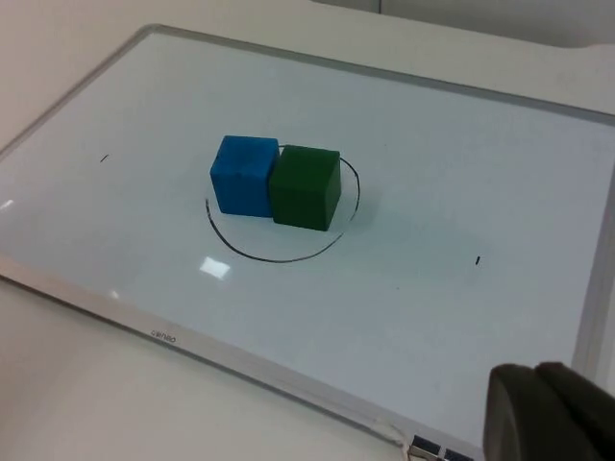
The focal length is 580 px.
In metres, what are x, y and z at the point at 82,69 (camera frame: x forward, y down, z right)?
(0.712, -0.214, -0.270)

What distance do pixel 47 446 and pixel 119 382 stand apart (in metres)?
0.060

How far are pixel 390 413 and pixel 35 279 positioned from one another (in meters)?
0.313

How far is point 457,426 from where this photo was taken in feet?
1.241

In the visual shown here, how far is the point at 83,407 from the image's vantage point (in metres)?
0.411

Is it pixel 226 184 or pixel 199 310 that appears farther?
pixel 226 184

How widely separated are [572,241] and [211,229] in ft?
0.983

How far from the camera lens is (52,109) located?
2.162 ft

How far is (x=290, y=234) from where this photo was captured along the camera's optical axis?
0.502m

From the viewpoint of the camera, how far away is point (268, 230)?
19.96 inches

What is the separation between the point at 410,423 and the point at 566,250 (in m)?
0.199

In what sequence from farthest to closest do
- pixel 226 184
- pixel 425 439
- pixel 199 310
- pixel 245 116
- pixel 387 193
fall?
pixel 245 116
pixel 387 193
pixel 226 184
pixel 199 310
pixel 425 439

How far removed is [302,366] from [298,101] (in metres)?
0.324

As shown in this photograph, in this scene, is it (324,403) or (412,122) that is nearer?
(324,403)

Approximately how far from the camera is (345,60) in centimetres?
68.0

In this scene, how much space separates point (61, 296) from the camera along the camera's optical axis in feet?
1.574

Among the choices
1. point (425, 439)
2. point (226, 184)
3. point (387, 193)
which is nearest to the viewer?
point (425, 439)

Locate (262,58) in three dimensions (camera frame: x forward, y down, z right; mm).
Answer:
(695, -224, -52)

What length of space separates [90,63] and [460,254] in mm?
514

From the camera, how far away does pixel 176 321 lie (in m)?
0.452

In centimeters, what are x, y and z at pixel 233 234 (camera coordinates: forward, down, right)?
(50.7, -1.1, -6.4)

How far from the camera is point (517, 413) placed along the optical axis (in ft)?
0.324

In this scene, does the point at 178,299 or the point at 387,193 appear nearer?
the point at 178,299
